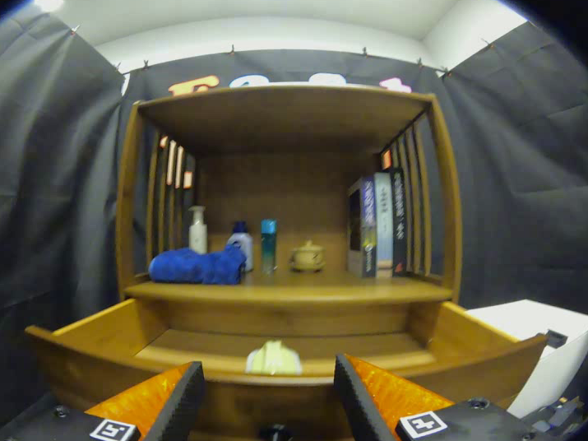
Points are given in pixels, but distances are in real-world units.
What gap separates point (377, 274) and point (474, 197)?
97.6 centimetres

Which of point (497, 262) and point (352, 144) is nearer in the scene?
point (352, 144)

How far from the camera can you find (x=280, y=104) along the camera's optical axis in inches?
18.79

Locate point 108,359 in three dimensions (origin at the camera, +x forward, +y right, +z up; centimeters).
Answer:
(14.9, -14.7, -12.2)

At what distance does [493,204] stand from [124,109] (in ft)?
7.004

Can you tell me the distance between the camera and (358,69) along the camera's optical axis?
4.110 feet

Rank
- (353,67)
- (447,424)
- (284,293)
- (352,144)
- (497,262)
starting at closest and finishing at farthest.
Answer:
(447,424) → (284,293) → (352,144) → (497,262) → (353,67)

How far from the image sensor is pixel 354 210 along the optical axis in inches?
26.77

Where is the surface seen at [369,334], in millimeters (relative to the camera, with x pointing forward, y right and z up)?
(480, 158, -255)

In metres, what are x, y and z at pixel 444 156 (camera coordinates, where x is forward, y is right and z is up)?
(0.413, 0.266, 0.137)

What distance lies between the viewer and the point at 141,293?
37.3 centimetres

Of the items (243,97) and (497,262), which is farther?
(497,262)

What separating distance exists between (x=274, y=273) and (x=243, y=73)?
4.226 feet

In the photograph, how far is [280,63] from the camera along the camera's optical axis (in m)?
1.279

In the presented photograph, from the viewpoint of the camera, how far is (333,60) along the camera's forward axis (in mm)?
1270

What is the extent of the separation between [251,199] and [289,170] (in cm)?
14.8

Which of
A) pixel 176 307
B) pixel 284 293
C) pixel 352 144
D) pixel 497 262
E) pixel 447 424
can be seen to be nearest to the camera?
pixel 447 424

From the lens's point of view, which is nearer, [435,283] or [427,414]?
[427,414]

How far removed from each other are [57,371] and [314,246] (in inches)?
24.33

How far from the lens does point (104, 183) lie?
1070 mm

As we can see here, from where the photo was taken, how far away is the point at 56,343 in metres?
0.149

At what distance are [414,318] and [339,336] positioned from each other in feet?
0.505

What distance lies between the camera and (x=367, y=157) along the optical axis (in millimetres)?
781
